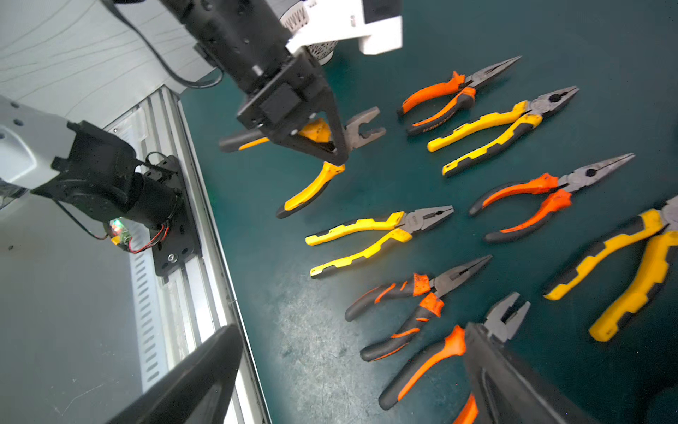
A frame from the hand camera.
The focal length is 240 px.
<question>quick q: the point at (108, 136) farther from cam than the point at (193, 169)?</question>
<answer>No</answer>
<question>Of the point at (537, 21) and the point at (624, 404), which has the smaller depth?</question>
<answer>The point at (624, 404)</answer>
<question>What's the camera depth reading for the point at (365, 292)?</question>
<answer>27.3 cm</answer>
